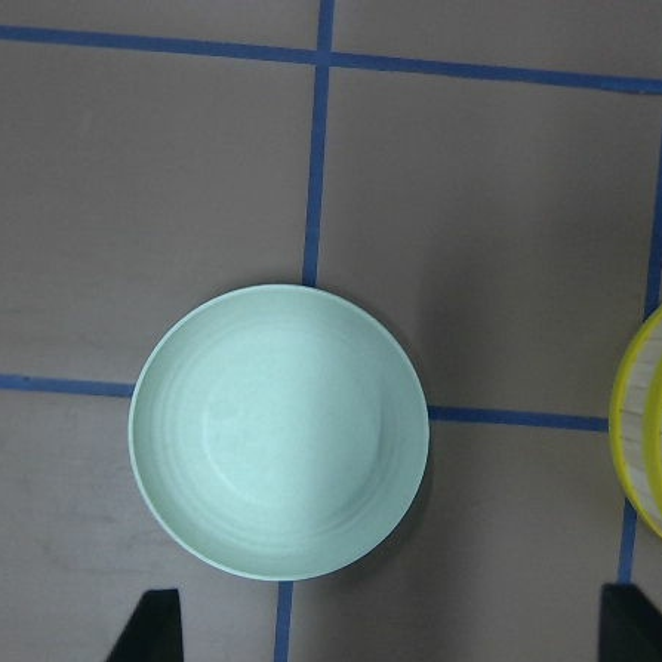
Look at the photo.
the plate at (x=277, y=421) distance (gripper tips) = 32.6 cm
